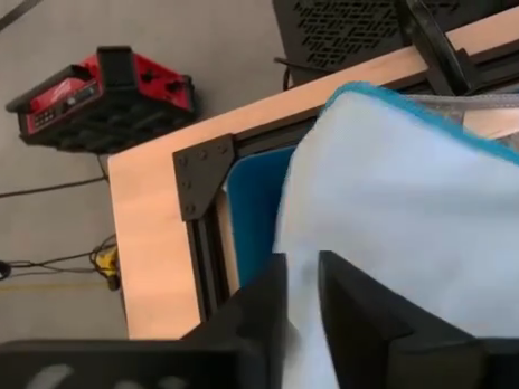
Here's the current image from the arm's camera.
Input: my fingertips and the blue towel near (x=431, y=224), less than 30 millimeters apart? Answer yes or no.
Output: no
